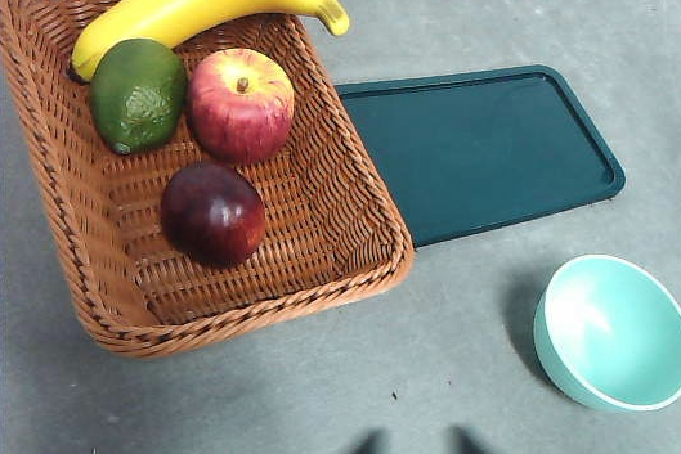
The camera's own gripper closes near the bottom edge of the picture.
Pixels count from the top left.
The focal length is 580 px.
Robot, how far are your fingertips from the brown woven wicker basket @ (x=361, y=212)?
approximately 29.7 cm

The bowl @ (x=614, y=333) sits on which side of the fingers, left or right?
right

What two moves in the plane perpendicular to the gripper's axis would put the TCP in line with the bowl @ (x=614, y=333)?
right: 16.1 cm / down: 12.3 cm

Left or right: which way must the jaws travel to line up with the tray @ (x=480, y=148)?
right

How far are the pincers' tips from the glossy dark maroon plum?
approximately 26.8 cm

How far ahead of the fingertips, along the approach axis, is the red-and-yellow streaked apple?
approximately 29.2 cm

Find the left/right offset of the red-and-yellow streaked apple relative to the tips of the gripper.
left: 11.6 cm

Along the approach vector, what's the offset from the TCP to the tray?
approximately 43.8 cm

